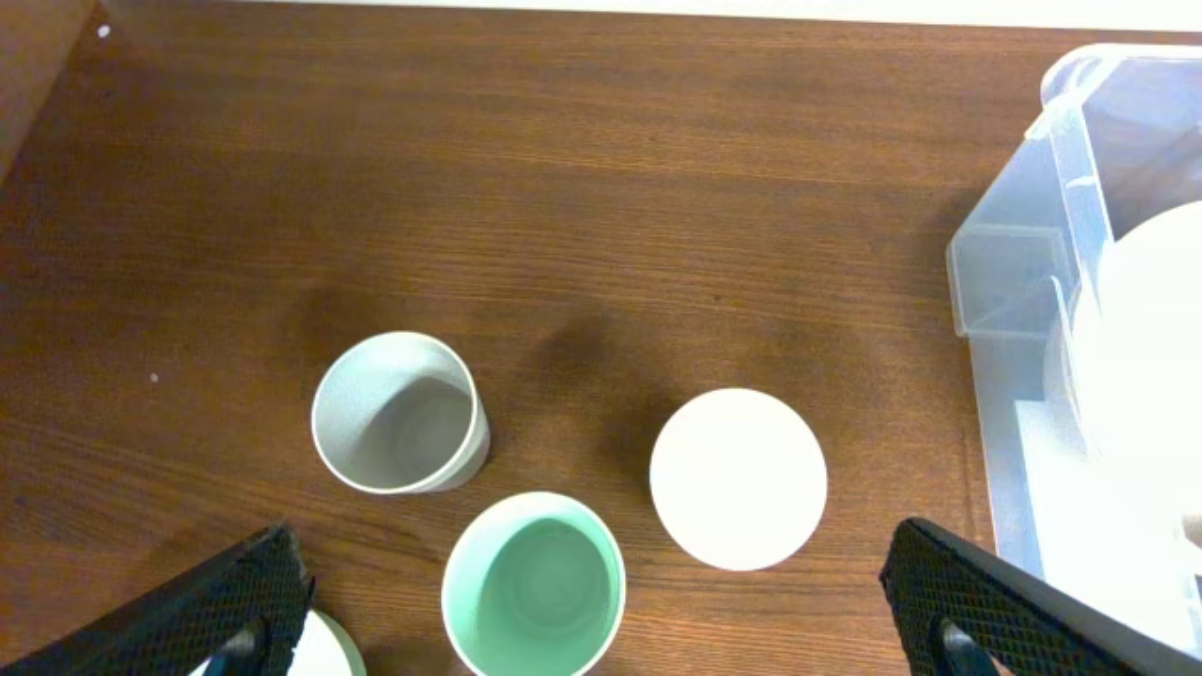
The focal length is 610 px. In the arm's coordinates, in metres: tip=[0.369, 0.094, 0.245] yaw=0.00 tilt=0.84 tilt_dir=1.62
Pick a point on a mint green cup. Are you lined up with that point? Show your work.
Mint green cup: pixel (536, 571)
Going straight down, the gripper lands at: (621, 572)
Error right in the picture ≈ -0.048 m
Error up in the picture ≈ 0.001 m
Picture right, in the arm's axes = (cos(yaw), sin(yaw)) = (cos(0.00), sin(0.00)) = (1.000, 0.000)
Picture up, in the arm's axes = (-sin(yaw), cos(yaw)) = (0.000, 1.000)
Move = error right * picture right + error up * picture up = -0.048 * (1.000, 0.000) + 0.001 * (0.000, 1.000) = (-0.048, 0.001) m
Target = tip + move = (0.369, 0.094) + (-0.048, 0.001) = (0.321, 0.095) m
Distance to move = sqrt((-0.048)^2 + 0.001^2) = 0.048 m
Lined up (within 0.02 m)? 0.048 >= 0.02, so no
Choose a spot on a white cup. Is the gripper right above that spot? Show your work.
White cup: pixel (399, 410)
Going straight down, the gripper lands at: (621, 572)
Error right in the picture ≈ -0.131 m
Error up in the picture ≈ 0.089 m
Picture right, in the arm's axes = (cos(yaw), sin(yaw)) = (cos(0.00), sin(0.00)) = (1.000, 0.000)
Picture up, in the arm's axes = (-sin(yaw), cos(yaw)) = (0.000, 1.000)
Move = error right * picture right + error up * picture up = -0.131 * (1.000, 0.000) + 0.089 * (0.000, 1.000) = (-0.131, 0.089) m
Target = tip + move = (0.369, 0.094) + (-0.131, 0.089) = (0.238, 0.183) m
Distance to move = sqrt((-0.131)^2 + 0.089^2) = 0.158 m
Lined up (within 0.02 m)? 0.158 >= 0.02, so no
